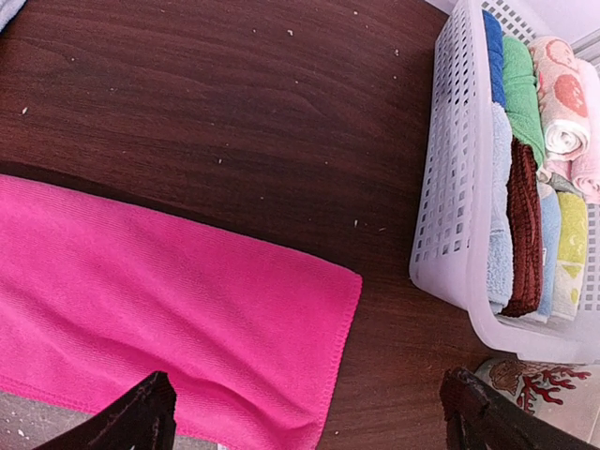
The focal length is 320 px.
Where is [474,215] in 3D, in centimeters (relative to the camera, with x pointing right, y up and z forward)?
(8.3, 0.4, 14.0)

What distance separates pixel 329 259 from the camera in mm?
222

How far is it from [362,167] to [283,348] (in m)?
0.14

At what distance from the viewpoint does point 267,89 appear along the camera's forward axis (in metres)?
0.23

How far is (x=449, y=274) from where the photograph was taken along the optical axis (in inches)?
6.73

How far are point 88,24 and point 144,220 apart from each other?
0.590 ft

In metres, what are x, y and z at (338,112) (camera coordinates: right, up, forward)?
(0.027, 0.088, 0.244)

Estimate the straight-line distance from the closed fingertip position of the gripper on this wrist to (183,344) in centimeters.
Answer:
11.0

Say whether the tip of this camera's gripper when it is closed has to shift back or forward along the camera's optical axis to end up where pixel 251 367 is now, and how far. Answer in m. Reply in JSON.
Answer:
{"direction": "forward", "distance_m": 0.091}

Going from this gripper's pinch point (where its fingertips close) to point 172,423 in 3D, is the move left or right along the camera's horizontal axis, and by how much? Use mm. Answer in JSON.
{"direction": "left", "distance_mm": 47}

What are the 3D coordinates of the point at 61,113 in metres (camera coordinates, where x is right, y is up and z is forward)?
(-0.172, 0.077, 0.170)

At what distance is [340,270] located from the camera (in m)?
0.21

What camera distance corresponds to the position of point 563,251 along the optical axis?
24.1 cm

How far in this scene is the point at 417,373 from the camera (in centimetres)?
23.3

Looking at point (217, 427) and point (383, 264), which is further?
point (383, 264)

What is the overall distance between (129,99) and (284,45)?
132mm

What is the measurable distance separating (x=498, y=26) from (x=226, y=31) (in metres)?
0.27

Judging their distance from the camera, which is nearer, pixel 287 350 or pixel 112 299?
pixel 112 299

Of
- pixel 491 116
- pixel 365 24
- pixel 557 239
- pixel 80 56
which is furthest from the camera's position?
pixel 365 24

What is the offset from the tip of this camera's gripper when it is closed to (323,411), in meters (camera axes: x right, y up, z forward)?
(0.012, -0.076, 0.103)

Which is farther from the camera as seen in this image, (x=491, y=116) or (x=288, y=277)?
(x=288, y=277)

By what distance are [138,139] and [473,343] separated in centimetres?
32.9

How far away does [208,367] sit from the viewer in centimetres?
17.4

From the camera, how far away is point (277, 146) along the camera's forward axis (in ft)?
0.73

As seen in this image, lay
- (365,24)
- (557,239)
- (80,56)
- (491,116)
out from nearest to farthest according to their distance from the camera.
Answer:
(491,116), (80,56), (557,239), (365,24)

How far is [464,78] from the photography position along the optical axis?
0.20 meters

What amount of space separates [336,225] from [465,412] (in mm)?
164
